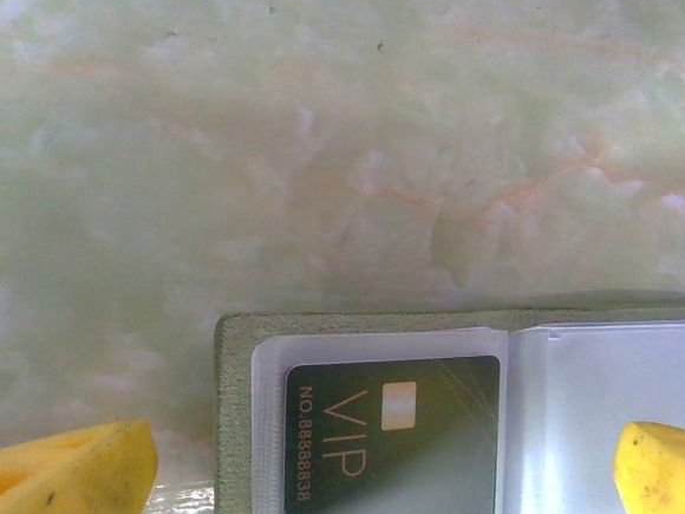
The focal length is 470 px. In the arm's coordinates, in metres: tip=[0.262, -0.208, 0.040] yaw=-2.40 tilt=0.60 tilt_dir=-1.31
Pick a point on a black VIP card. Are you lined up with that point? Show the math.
Black VIP card: at (390, 466)
Where the gripper would land, going straight down: (364, 398)
Gap right in the image ≈ 0.007 m
Gap up in the image ≈ -0.017 m
Image right, in the arm's axes = (cos(yaw), sin(yaw)) = (cos(-2.40), sin(-2.40)) = (-0.737, -0.675)
Image up, in the arm's axes = (-sin(yaw), cos(yaw)) = (0.675, -0.737)
Move = gap right × image right + gap up × image up = 0.007 × (-0.737, -0.675) + (-0.017) × (0.675, -0.737) = (-0.017, 0.008) m
New position = tip + move = (0.262, -0.208) + (-0.017, 0.008) = (0.245, -0.200) m
Distance to move = √((-0.017)² + 0.008²) = 0.019 m
Lined up (within 0.02 m)? 0.019 < 0.02, so yes
